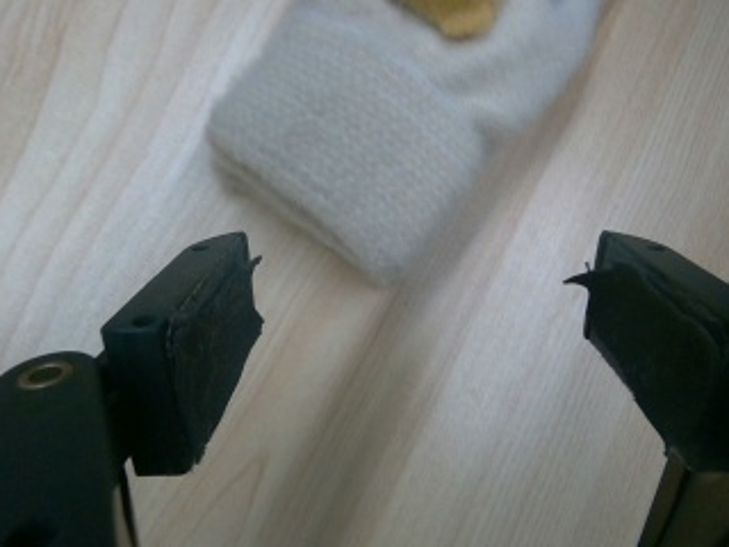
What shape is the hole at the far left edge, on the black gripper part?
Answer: The hole is round, though it looks oval from this angle.
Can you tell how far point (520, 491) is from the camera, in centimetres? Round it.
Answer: Somewhere near 16 centimeters.
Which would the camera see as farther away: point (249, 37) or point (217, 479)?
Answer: Point (249, 37) is the more distant one.
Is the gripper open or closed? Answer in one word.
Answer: Open
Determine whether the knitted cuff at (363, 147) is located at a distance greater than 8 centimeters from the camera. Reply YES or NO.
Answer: YES
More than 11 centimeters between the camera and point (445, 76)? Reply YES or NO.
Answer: YES
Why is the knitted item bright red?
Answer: The knitted item isn't bright red; it is a pale greyish cream.
